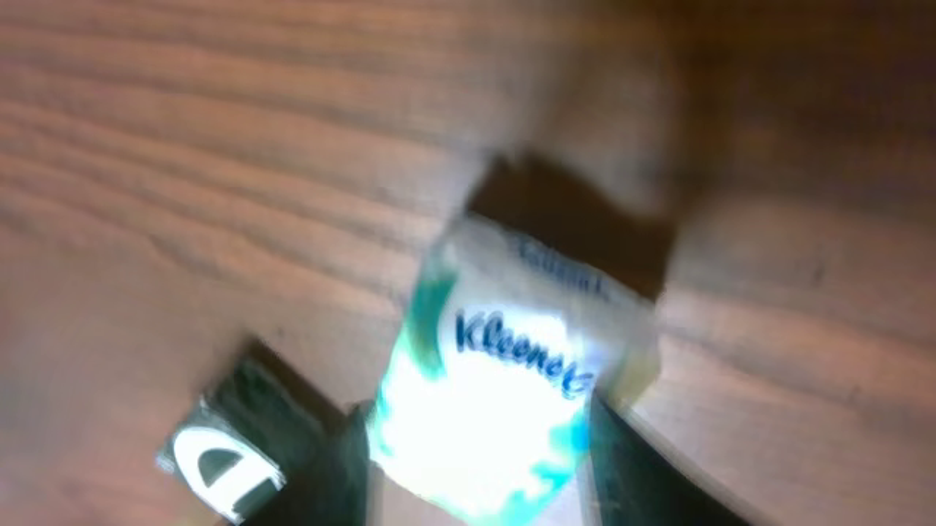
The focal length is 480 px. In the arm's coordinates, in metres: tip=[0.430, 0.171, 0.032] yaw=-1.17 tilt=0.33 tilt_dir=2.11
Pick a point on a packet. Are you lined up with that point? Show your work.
Packet: pixel (524, 333)
Where the gripper would land: (462, 434)
Offset right in the image ≈ 0.009 m
Offset up in the image ≈ 0.024 m
Image right, in the arm's axes = (cos(yaw), sin(yaw)) = (cos(-1.17), sin(-1.17)) = (0.390, -0.921)
Image up, in the arm's axes = (-sin(yaw), cos(yaw)) = (0.921, 0.390)
Move = offset right * image right + offset up * image up = 0.009 * (0.390, -0.921) + 0.024 * (0.921, 0.390) = (0.026, 0.001) m
New position = tip + move = (0.430, 0.171) + (0.026, 0.001) = (0.456, 0.172) m
Length of the move = sqrt(0.026^2 + 0.001^2) = 0.026 m
Lined up (within 0.02 m)? 0.026 >= 0.02, so no
